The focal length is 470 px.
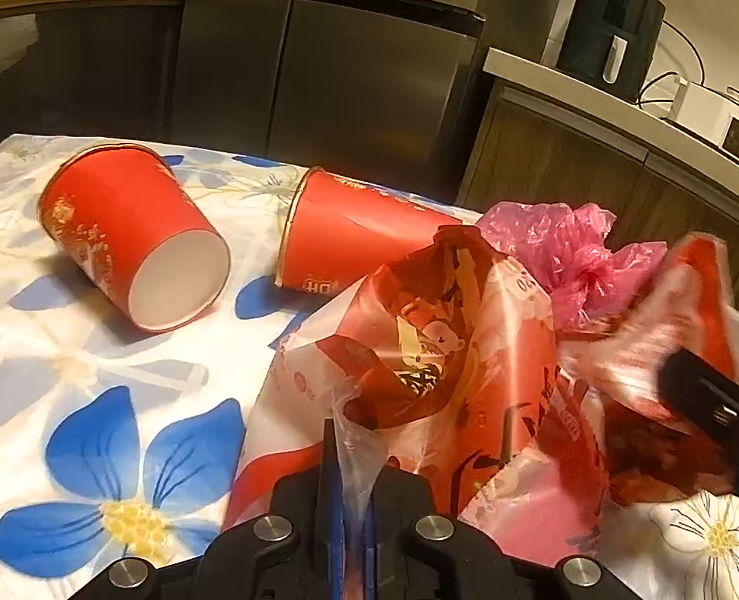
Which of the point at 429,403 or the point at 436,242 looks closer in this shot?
the point at 429,403

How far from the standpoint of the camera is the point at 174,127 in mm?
1071

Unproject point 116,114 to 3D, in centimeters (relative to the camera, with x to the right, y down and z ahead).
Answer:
(-65.3, -49.4, 103.6)

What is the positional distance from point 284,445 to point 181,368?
8.1 cm

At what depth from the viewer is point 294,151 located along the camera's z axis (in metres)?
0.926

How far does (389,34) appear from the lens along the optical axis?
0.729 m

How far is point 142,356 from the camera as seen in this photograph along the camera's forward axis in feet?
0.589

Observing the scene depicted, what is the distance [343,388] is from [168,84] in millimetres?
1204

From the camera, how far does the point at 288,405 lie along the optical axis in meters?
0.125

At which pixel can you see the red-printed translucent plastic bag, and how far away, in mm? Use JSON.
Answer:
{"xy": [432, 359], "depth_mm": 132}

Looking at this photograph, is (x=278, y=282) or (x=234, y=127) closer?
(x=278, y=282)

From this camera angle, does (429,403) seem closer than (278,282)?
Yes

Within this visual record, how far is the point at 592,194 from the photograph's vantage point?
801 millimetres

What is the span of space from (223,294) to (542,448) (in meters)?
0.169

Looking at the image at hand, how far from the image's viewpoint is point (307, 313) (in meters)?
0.233

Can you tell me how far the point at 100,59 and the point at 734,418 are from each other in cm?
126.3

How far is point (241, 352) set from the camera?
0.198 meters

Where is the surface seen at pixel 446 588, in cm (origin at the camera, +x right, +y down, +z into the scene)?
(1.3, 4.6, 6.5)
